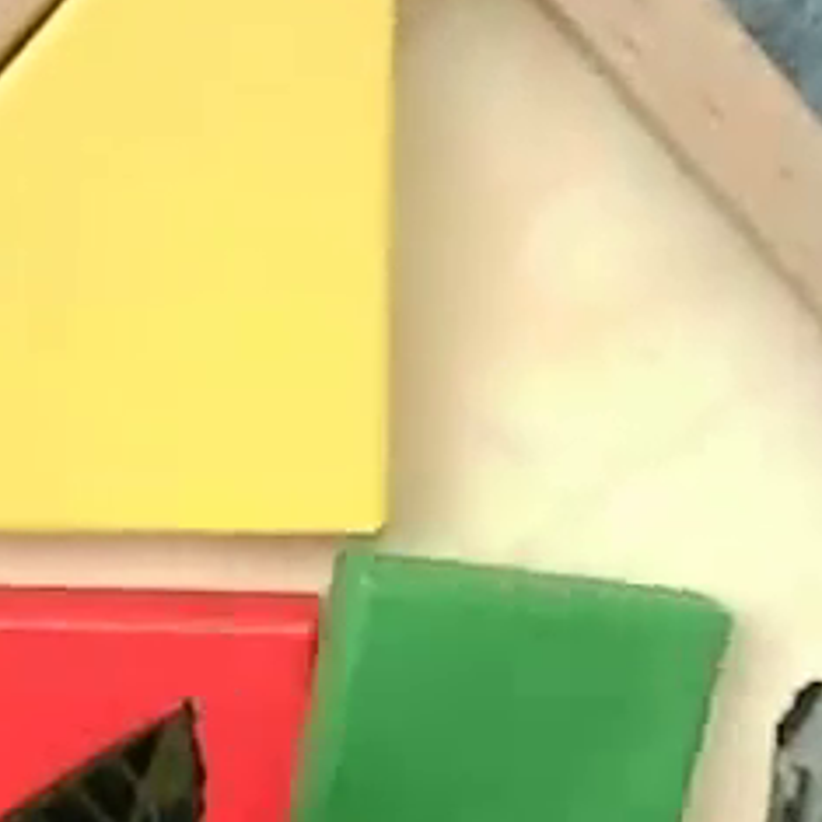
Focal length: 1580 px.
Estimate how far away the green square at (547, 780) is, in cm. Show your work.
Real size ≈ 3.5 cm
Opposite edges: (304, 740), (684, 804)
Size in the image = √((684 - 304)² + (804 - 740)²) = 385 px
Depth = focal length · real size / size in the image = 1580 · 3.5 / 385 = 14.4 cm
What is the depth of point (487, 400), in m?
0.14
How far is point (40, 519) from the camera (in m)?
0.14
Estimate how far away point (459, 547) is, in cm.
14.7
